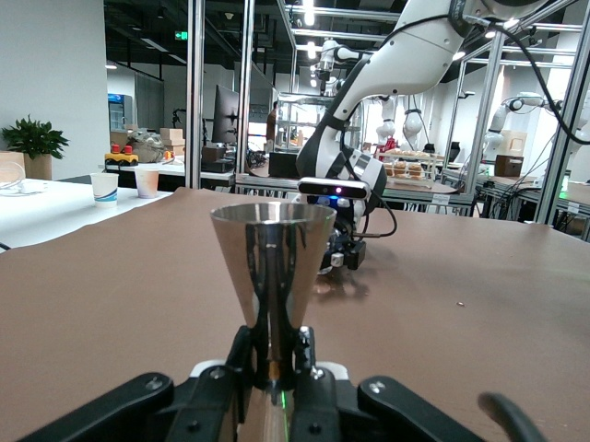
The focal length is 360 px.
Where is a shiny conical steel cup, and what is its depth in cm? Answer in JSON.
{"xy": [271, 241], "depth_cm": 11.3}
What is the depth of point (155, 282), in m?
0.49
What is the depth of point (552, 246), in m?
0.87
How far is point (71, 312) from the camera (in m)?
0.39
